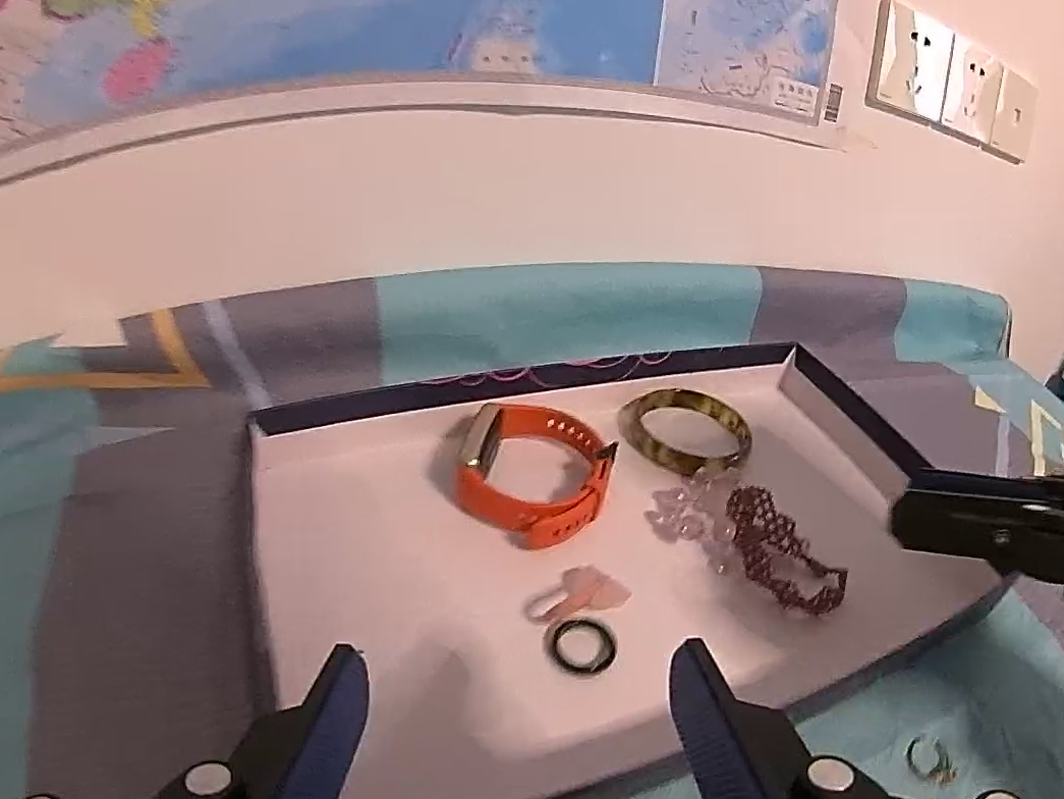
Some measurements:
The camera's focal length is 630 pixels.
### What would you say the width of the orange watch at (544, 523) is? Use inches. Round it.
2 inches

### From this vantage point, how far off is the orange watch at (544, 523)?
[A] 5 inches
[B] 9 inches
B

